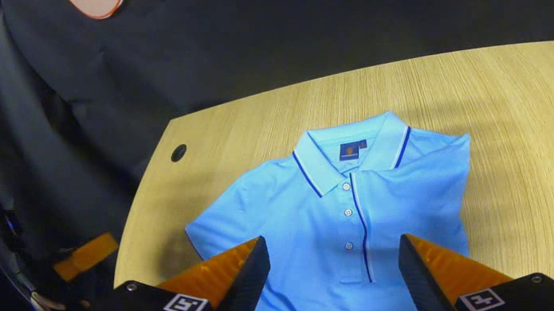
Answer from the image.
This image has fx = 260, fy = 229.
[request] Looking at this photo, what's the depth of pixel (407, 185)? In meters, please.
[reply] 0.268 m
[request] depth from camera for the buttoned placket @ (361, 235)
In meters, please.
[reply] 0.272 m
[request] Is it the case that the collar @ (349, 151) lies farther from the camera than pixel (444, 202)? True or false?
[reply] True
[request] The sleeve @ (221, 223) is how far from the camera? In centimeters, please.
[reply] 40.0 cm
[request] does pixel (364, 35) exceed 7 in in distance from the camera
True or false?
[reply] True
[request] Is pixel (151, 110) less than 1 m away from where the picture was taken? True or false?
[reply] True
